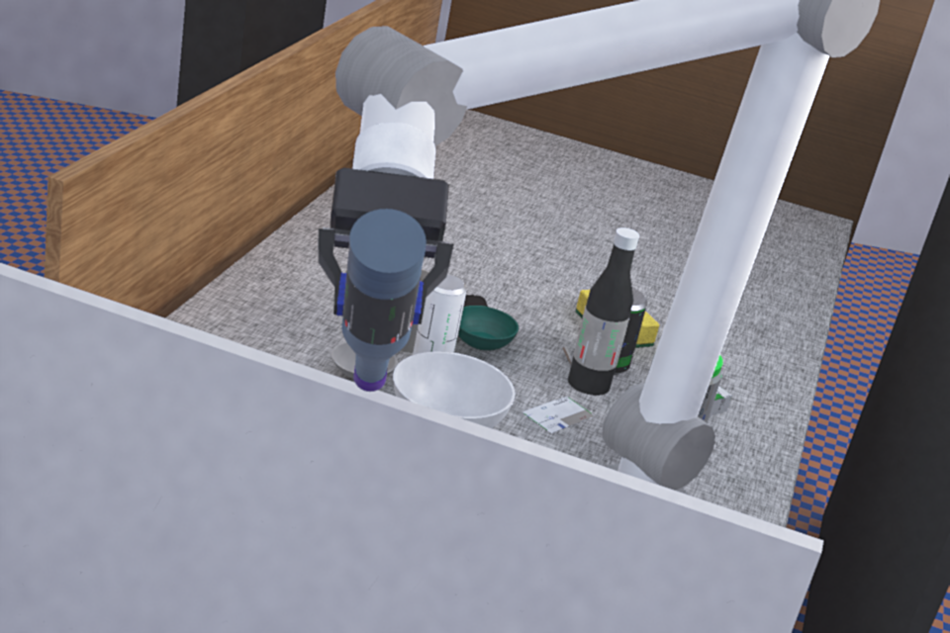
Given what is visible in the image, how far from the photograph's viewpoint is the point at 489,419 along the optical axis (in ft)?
5.441

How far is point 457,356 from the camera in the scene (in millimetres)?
1771

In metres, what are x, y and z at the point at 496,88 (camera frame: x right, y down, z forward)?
(0.020, -0.215, 1.296)

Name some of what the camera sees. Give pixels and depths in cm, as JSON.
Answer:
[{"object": "bottle", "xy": [381, 291], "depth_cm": 108.6}, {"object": "can", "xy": [441, 317], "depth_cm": 177.3}]

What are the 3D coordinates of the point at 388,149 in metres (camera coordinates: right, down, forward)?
(-0.077, -0.148, 1.222)

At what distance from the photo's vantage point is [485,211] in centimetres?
233.6

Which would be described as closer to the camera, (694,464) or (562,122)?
(694,464)

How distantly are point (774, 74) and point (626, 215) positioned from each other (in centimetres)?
105.9

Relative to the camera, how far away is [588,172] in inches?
101.60

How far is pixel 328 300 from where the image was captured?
6.429 feet

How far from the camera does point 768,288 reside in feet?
7.445

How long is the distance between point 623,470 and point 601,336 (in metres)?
0.272

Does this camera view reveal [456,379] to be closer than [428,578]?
No

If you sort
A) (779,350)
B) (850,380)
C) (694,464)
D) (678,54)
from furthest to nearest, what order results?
(850,380) → (779,350) → (694,464) → (678,54)

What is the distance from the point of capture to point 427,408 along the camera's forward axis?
131.6 centimetres

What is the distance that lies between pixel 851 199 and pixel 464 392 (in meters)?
1.141

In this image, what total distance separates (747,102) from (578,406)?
558 millimetres

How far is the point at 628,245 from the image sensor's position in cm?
177.0
